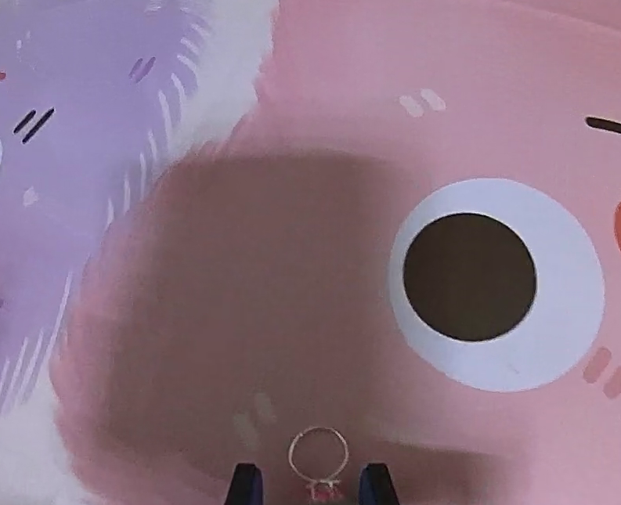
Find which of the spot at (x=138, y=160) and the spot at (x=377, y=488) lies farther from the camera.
The spot at (x=138, y=160).

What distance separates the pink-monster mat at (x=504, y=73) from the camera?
~0.170 meters.

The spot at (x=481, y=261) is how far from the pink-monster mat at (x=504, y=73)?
~0.084 meters.

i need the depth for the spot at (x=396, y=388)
~0.130 meters.

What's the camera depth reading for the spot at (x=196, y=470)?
~0.131 meters.

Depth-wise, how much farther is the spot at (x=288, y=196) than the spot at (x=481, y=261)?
~0.022 meters.

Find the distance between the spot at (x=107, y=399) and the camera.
~0.146 meters.

